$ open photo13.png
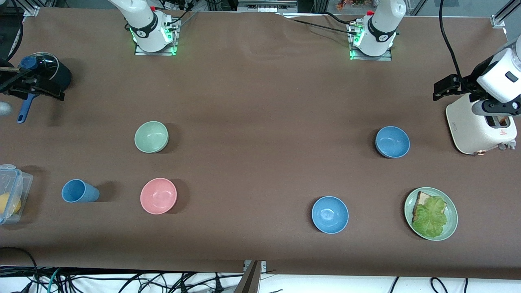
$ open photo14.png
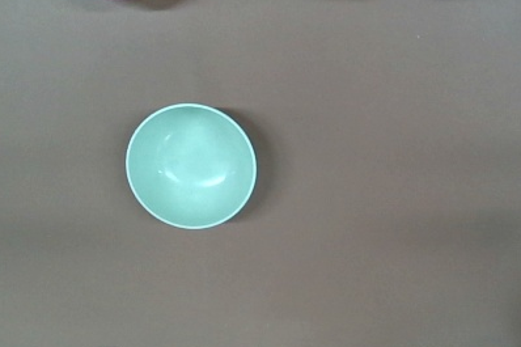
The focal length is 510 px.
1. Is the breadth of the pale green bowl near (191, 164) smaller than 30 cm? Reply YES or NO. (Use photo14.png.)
YES
